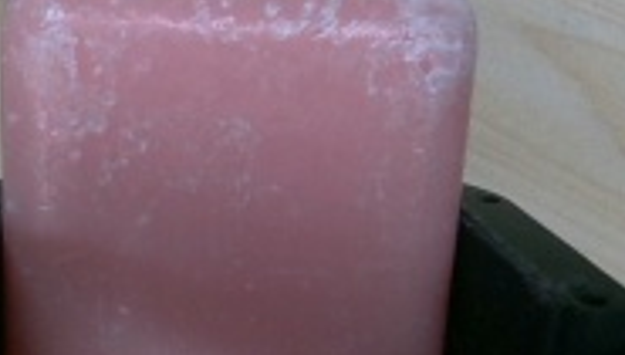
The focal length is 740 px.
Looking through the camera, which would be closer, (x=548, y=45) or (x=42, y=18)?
(x=42, y=18)

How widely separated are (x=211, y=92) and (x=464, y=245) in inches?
1.40

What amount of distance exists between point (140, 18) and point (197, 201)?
19 millimetres

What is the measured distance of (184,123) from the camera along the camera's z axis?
0.232 feet

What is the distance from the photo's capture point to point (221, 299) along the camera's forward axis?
0.074 m

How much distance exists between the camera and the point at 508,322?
8.0cm

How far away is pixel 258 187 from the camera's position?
0.073 m

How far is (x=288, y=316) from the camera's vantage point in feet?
0.248

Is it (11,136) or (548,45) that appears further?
(548,45)

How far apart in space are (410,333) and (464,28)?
0.100ft

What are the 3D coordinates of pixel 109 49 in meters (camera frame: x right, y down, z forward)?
(-0.019, -0.012, 0.068)

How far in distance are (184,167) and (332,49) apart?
0.018 metres

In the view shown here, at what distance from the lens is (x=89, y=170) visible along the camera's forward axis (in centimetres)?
7.0

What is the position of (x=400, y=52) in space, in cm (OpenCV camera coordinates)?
(0.8, -1.2, 7.2)

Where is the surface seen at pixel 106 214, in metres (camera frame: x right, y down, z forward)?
(-0.021, 0.004, 0.071)

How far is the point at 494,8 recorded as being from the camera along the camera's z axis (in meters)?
0.181

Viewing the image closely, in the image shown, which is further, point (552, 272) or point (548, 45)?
point (548, 45)

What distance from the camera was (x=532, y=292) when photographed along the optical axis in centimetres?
7.7

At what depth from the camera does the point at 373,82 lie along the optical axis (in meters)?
0.072
